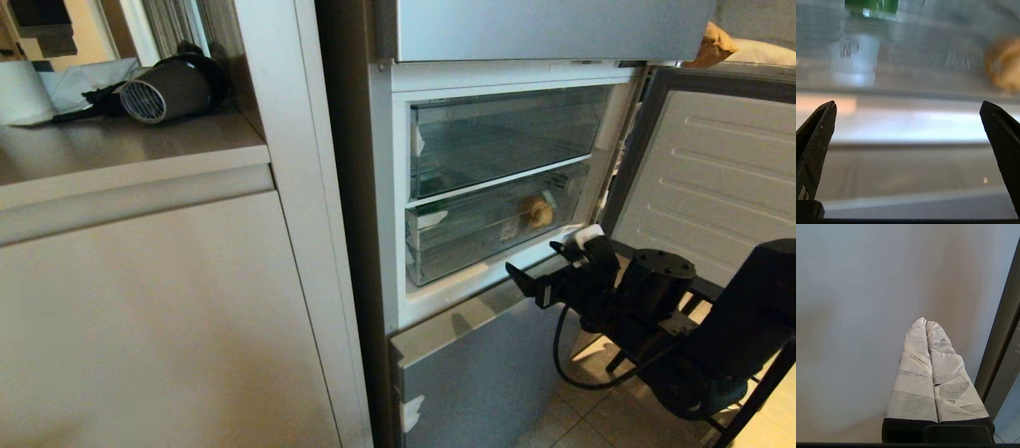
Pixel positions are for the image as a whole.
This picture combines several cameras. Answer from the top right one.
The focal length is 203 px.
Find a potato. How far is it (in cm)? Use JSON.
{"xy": [1013, 63], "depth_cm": 24.5}
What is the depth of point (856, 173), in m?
0.204
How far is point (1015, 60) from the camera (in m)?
0.244
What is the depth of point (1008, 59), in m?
0.243
